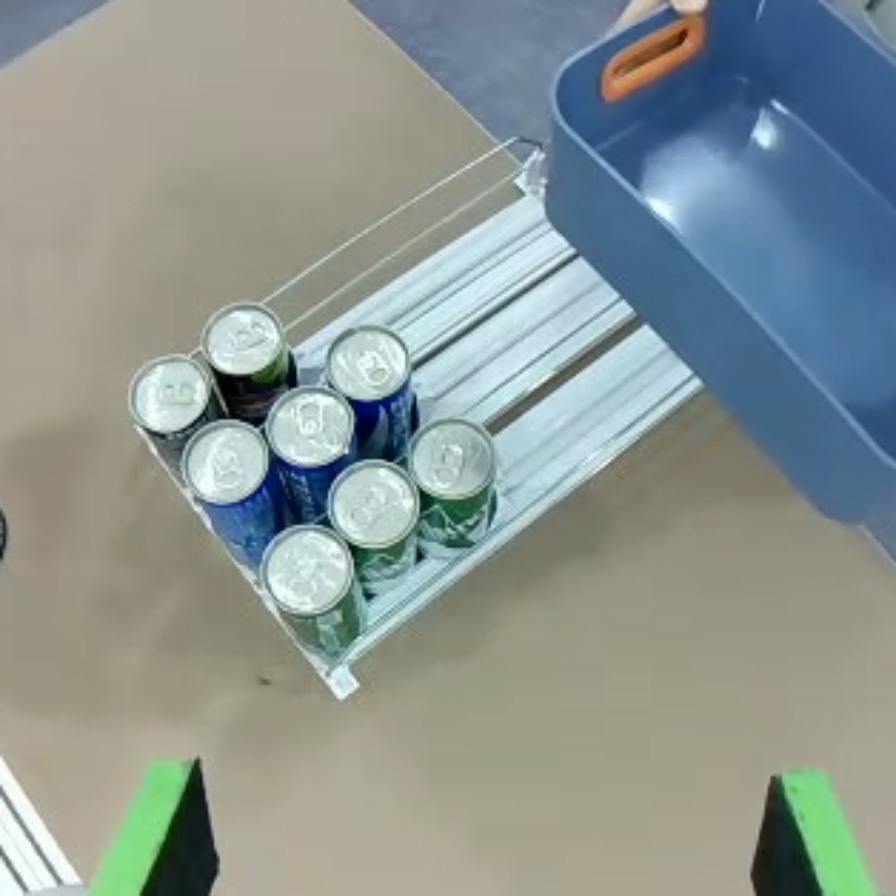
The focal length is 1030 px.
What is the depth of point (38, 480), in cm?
72.3
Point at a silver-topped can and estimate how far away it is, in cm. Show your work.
Position in the image: (375, 495)
Endpoints: (342, 538), (417, 502)
Size in the image = sqrt((417 - 342)^2 + (538 - 502)^2) = 83 px
True size ≈ 4.6 cm
Depth = focal length * true size / size in the image = 1030 * 4.6 / 83 = 57.1 cm
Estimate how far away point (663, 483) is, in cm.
73.5
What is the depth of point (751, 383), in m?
0.535
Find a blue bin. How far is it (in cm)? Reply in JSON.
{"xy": [788, 206], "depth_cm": 62.6}
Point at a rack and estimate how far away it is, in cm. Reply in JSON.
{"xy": [520, 338], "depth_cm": 76.3}
